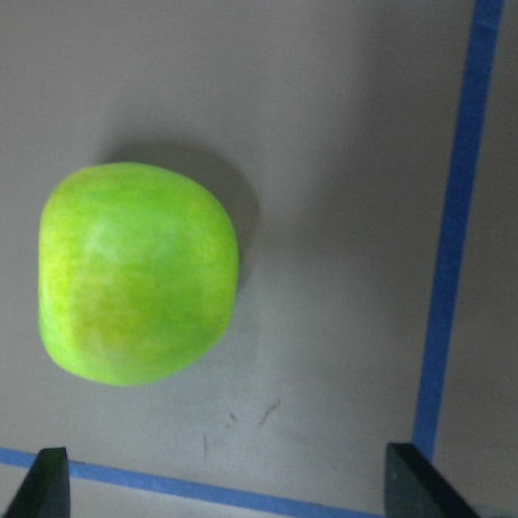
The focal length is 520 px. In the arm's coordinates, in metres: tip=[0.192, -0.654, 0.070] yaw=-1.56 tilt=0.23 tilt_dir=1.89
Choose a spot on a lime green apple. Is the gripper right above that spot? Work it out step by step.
Lime green apple: pixel (140, 273)
Going straight down, the gripper lands at: (250, 361)
Offset right in the image ≈ -0.026 m
Offset up in the image ≈ 0.055 m
Image right, in the arm's axes = (cos(yaw), sin(yaw)) = (cos(-1.56), sin(-1.56)) = (0.011, -1.000)
Image up, in the arm's axes = (-sin(yaw), cos(yaw)) = (1.000, 0.011)
Move = offset right × image right + offset up × image up = -0.026 × (0.011, -1.000) + 0.055 × (1.000, 0.011) = (0.055, 0.027) m
Goal = tip + move = (0.192, -0.654) + (0.055, 0.027) = (0.247, -0.627) m
Length of the move = √(0.055² + 0.027²) = 0.061 m
Lined up (within 0.02 m)? 0.061 ≥ 0.02, so no
